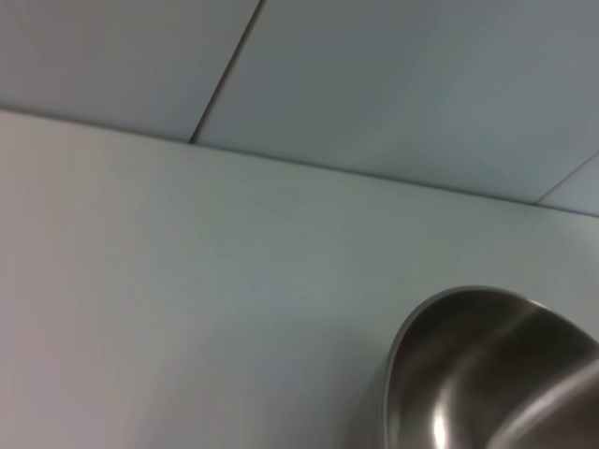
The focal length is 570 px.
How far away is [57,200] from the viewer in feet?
1.098

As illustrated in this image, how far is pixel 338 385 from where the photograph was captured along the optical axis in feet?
1.138

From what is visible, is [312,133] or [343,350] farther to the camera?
[312,133]

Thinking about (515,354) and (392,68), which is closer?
(515,354)

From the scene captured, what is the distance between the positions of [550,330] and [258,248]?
187 millimetres

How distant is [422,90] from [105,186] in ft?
0.784

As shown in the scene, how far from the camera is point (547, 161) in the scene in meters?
0.553

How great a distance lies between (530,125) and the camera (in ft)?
1.635

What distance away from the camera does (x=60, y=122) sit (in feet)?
1.225

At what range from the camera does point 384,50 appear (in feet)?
1.277

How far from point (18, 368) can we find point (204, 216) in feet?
0.497

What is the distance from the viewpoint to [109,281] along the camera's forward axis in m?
0.318

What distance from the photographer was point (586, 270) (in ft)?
1.918

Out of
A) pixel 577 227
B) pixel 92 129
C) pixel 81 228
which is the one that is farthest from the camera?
pixel 577 227

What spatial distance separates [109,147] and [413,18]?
0.216 meters

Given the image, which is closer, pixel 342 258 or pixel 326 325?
pixel 326 325

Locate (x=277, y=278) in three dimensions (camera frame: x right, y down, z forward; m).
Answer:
(-0.010, 0.034, 0.378)

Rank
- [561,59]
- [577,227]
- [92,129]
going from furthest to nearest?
[577,227] → [561,59] → [92,129]

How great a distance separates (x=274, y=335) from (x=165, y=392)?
0.079 m

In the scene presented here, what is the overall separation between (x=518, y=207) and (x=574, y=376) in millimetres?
293

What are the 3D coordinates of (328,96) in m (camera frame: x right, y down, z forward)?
(0.025, -0.094, 0.413)

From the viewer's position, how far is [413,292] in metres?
0.436

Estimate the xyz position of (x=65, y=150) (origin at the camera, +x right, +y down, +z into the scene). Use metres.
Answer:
(-0.143, -0.048, 0.361)
